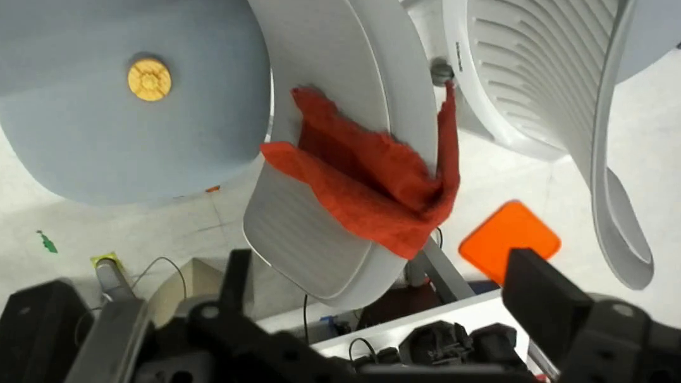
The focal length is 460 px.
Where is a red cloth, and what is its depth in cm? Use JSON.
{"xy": [370, 181], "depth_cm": 55.3}
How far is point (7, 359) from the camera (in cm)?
129.9
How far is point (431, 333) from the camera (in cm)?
100.9
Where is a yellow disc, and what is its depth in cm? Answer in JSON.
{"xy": [148, 73], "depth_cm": 80.5}
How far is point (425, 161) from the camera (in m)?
0.498
